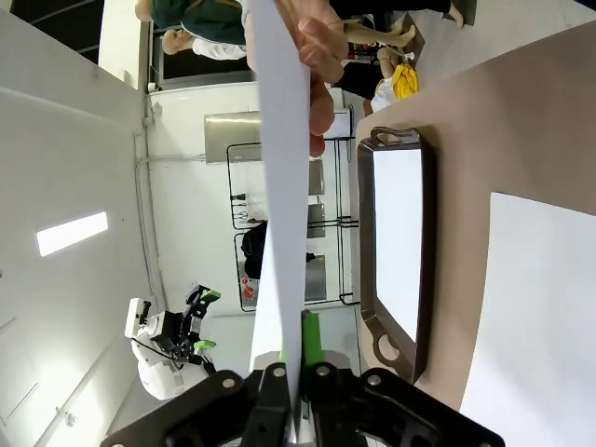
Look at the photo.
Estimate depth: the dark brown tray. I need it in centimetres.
about 58.5 cm
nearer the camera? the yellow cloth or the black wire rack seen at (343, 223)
the yellow cloth
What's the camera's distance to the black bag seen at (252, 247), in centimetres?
about 410.7 cm
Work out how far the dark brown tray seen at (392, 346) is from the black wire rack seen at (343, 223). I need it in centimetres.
about 367.9 cm
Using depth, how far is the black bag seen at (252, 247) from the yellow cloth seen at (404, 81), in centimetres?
about 274.8 cm
